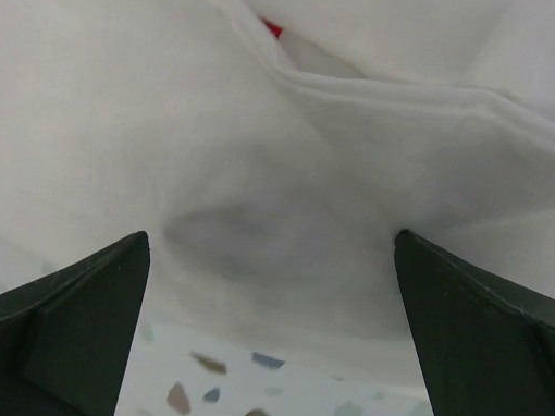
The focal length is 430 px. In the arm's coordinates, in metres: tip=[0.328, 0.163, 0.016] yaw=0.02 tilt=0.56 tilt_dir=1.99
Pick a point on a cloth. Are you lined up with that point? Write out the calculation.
Cloth: at (110, 93)
Going straight down, the gripper lands at: (277, 233)
Gap right in the picture ≈ -0.061 m
Gap up in the picture ≈ 0.050 m
Picture right, in the arm's axes = (cos(yaw), sin(yaw)) = (cos(0.02), sin(0.02)) = (1.000, 0.020)
Picture up, in the arm's axes = (-sin(yaw), cos(yaw)) = (-0.020, 1.000)
Move = gap right * picture right + gap up * picture up = -0.061 * (1.000, 0.020) + 0.050 * (-0.020, 1.000) = (-0.062, 0.049) m
Goal = tip + move = (0.328, 0.163) + (-0.062, 0.049) = (0.266, 0.212) m
Length of the move = sqrt((-0.062)^2 + 0.049^2) = 0.079 m
Lined up (within 0.02 m)? 0.079 >= 0.02, so no
